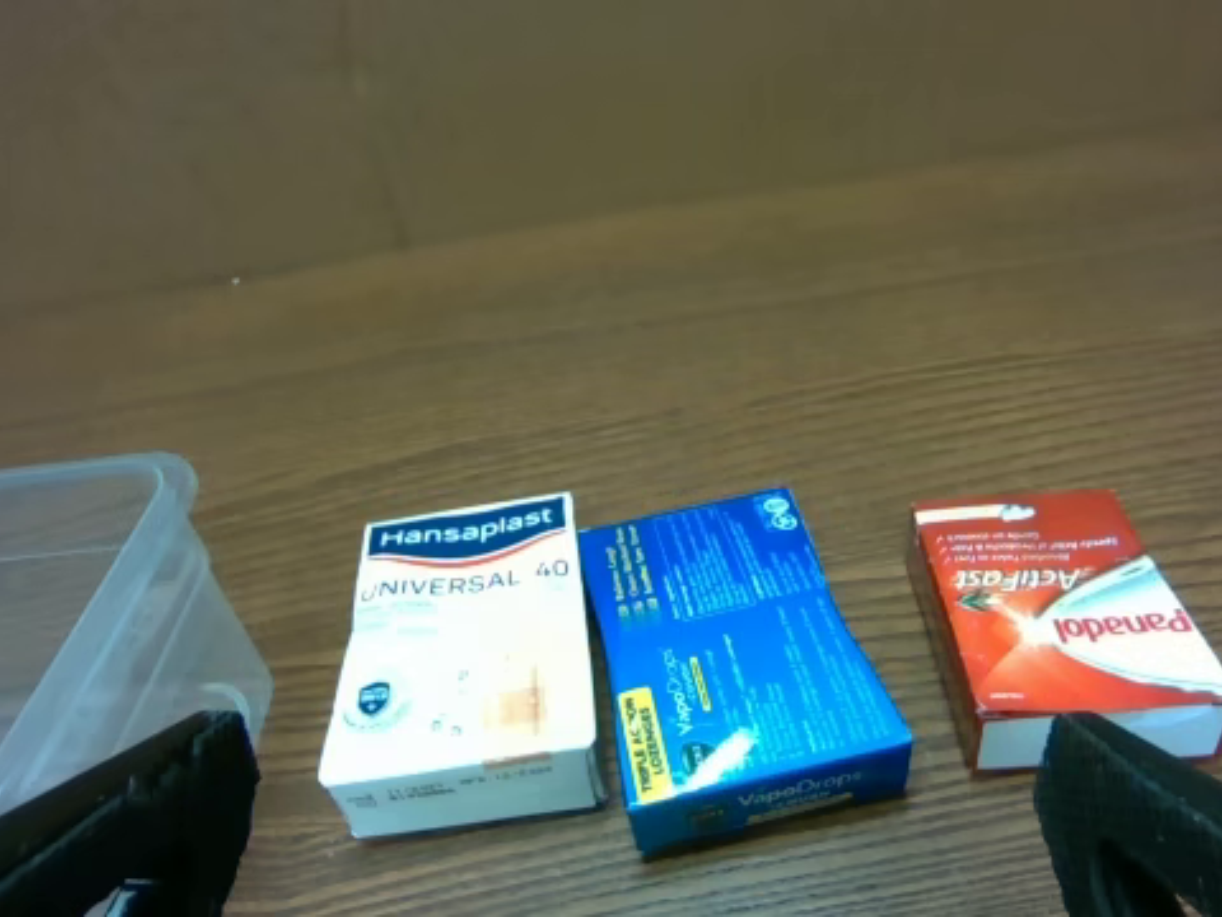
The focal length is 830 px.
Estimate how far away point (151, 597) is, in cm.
22.4
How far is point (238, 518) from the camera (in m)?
0.385
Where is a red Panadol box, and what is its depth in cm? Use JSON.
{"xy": [1062, 625], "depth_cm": 24.8}
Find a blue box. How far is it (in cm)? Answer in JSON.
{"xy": [757, 722], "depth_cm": 23.4}
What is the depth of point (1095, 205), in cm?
51.6
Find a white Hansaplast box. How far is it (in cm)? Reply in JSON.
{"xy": [464, 717], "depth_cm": 24.5}
